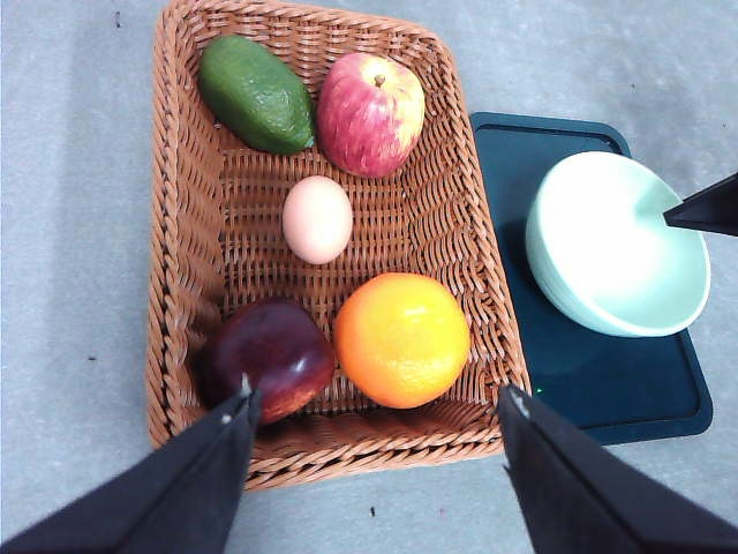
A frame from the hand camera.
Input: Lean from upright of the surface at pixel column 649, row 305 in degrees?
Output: 32
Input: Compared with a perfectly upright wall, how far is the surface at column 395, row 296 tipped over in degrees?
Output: 71
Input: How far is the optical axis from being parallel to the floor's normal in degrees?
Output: 26
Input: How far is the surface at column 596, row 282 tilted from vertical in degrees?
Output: 79
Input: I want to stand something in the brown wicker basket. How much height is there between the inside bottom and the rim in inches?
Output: 2.2
